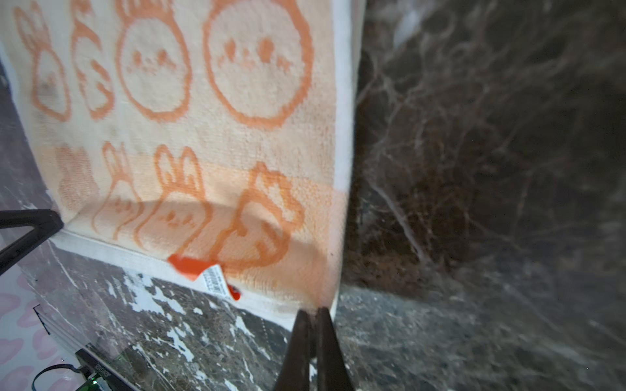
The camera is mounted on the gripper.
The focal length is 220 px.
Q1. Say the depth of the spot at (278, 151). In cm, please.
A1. It's 9.2 centimetres away.

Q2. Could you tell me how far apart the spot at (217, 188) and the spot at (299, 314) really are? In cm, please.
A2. The distance is about 6.9 centimetres.

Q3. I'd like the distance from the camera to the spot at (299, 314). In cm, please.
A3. Its depth is about 8.7 centimetres.

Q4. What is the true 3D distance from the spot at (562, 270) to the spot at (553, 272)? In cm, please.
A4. It's about 0.2 centimetres.

